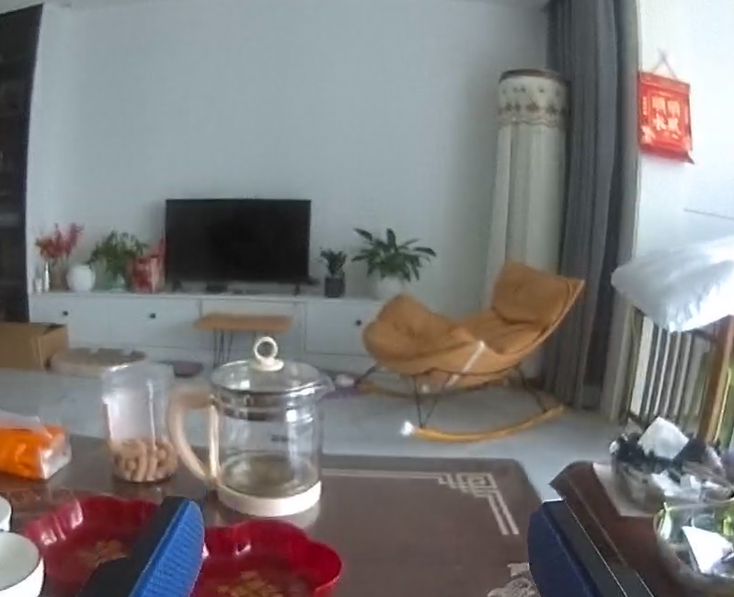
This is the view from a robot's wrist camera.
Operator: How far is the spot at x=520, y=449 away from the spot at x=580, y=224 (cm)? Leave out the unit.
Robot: 119
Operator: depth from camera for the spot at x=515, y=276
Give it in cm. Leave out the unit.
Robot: 267
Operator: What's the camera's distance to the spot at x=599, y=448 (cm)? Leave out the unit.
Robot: 219
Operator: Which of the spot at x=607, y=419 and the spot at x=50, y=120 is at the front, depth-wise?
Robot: spot at x=607, y=419
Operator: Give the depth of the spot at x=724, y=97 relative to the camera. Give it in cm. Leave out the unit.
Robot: 233
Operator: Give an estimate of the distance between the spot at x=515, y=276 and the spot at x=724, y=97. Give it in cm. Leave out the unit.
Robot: 147
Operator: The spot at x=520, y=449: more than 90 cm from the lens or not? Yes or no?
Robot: Yes
